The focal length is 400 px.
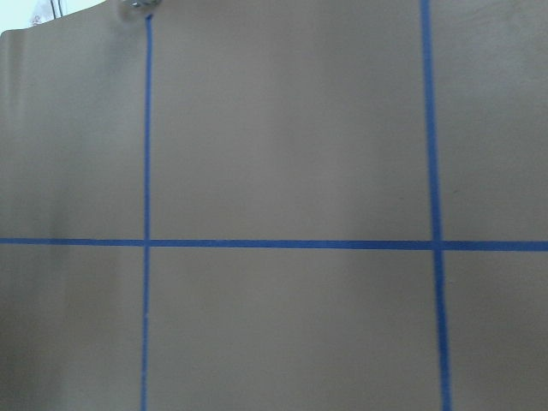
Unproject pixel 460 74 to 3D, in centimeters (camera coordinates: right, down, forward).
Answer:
(20.1, -14.1, 42.6)

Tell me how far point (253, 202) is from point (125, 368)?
311 mm

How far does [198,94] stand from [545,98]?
1.380ft

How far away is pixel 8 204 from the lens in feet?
2.35

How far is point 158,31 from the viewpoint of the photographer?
1.992 ft

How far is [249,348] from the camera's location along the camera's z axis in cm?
49.7

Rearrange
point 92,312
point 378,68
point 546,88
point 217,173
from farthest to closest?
1. point 92,312
2. point 217,173
3. point 378,68
4. point 546,88

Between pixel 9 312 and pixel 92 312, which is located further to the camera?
pixel 9 312

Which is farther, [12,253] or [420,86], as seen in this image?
[12,253]

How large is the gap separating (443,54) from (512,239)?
211mm

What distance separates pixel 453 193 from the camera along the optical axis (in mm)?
418

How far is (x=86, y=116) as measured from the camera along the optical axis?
0.66m

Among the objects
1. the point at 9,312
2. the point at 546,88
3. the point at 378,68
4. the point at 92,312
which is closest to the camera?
the point at 546,88

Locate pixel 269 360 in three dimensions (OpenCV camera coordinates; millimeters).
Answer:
(-6, 191, 485)

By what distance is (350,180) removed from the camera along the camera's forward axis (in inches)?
18.30

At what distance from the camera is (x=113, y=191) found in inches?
24.16

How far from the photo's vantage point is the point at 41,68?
71.4 cm

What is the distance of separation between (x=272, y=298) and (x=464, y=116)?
0.30 meters

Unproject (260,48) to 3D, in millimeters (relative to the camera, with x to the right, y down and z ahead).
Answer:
(-18, -209, 530)

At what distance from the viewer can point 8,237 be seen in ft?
2.32

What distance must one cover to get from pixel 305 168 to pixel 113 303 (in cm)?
35.6

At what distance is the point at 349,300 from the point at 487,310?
14.0 centimetres

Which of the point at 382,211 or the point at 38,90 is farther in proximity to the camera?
the point at 38,90
